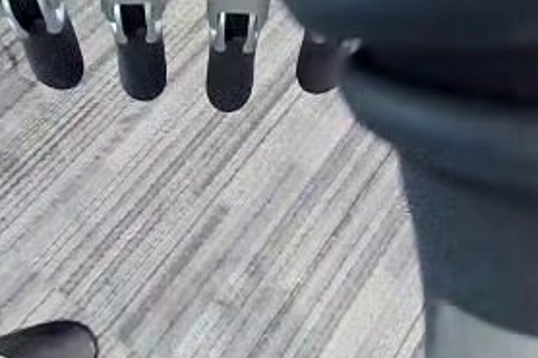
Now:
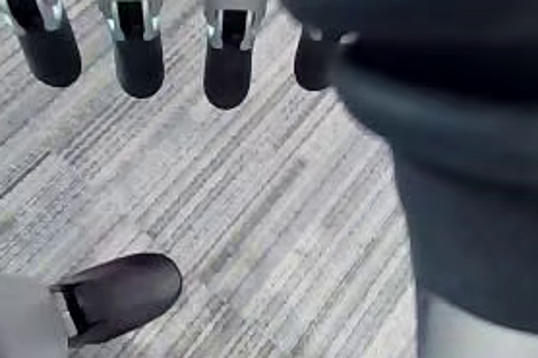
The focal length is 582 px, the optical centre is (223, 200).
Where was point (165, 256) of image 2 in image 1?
[77, 319]
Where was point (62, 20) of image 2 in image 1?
on the gripper
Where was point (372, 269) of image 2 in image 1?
[297, 317]
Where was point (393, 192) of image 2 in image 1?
[318, 236]
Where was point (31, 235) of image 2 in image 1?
out of view
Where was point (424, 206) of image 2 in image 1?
on the gripper
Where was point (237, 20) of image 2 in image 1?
on the gripper
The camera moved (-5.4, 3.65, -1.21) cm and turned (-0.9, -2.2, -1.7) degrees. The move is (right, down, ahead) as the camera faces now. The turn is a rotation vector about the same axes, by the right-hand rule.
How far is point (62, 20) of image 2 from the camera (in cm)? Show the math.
Match in image 1: it moves with the camera, so can't triangulate
Depth by eye ≈ 15.7 cm
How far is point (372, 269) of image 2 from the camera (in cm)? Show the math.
Match in image 1: (297, 317)
Lens distortion: small
With the camera's turn undone = (297, 317) rotated by (0.9, 2.2, 1.7) degrees = (316, 311)
Shift in x = 316 - 372 = -56 px
Pixels from centre = 316 - 223 = 93 px
Depth = (focal length × move right - pixels from centre × move ahead) / shift = (582 × (-5.4) - 93 × (-1.21)) / (-56) = (-3142.8 - (-112.53)) / (-56) = -3030.27 / (-56) = 54.1 cm
